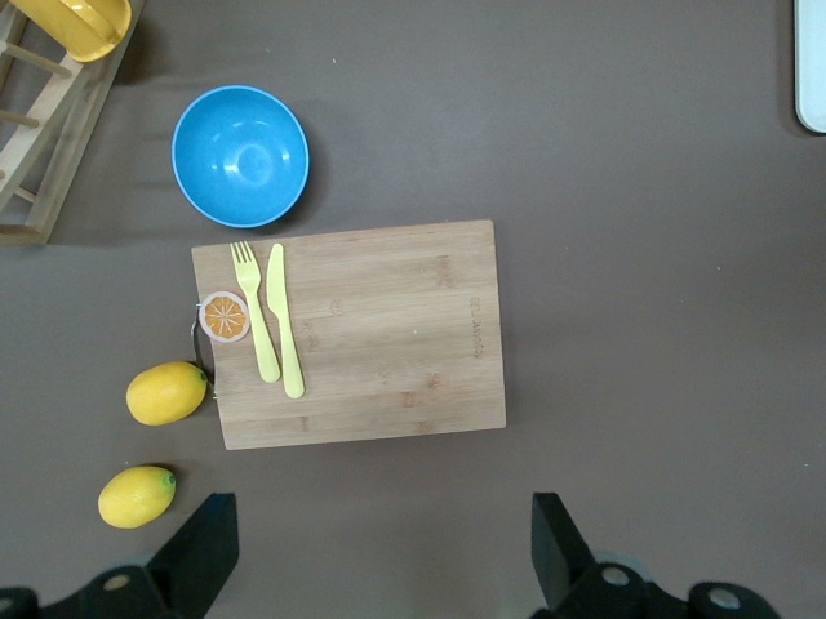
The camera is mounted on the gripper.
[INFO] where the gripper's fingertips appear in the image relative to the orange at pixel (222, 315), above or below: below
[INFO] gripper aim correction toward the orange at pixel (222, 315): left 0.207 m, then up 0.028 m
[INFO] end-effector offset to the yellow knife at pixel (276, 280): left 0.144 m, then up 0.066 m, then forward 0.391 m
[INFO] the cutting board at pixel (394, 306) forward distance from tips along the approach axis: 0.396 m
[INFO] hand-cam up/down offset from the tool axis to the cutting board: up 0.037 m
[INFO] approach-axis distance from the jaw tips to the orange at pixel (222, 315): 0.394 m
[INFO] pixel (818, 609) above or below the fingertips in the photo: below
